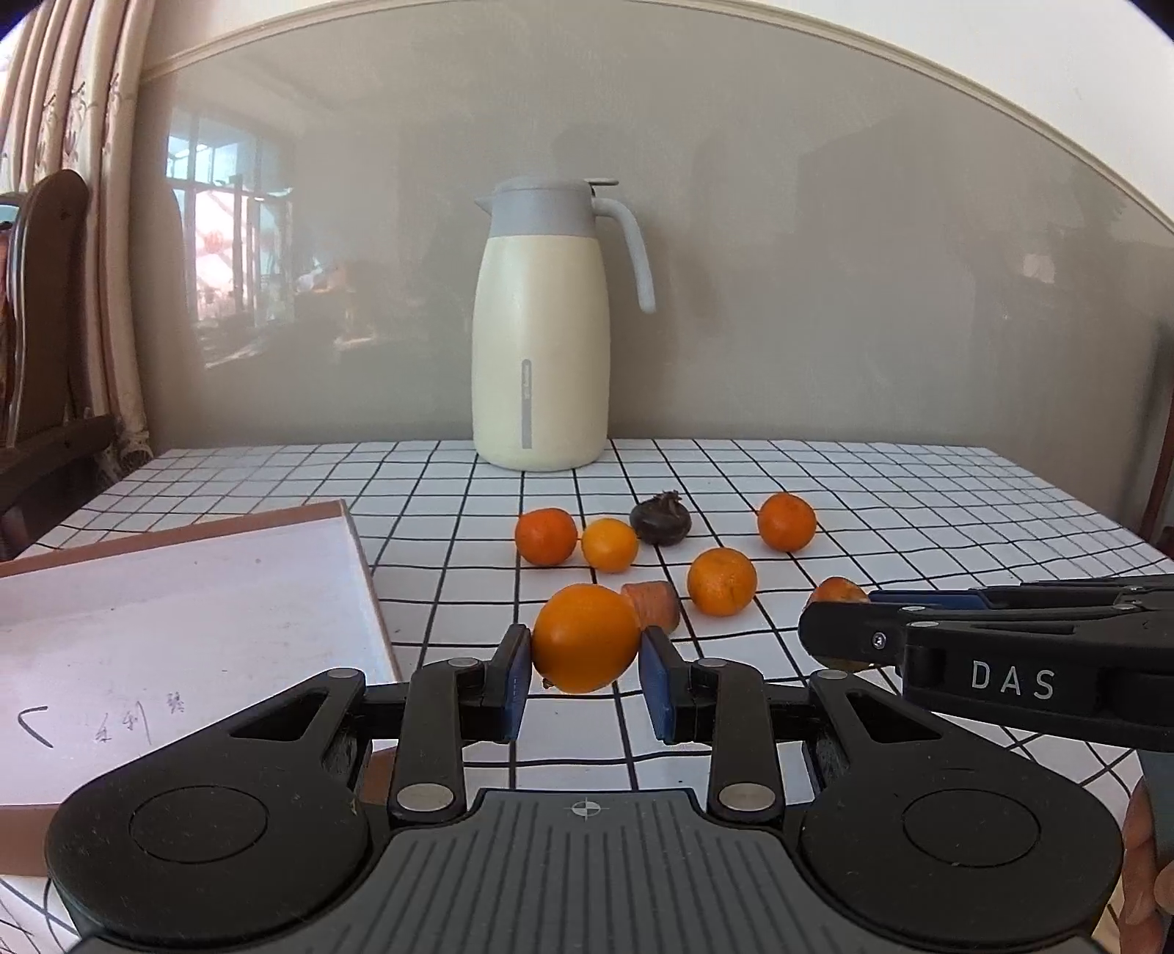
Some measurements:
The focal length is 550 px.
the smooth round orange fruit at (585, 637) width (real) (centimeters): 2.9
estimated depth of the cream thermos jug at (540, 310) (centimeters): 45.7
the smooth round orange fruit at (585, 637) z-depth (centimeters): 14.6
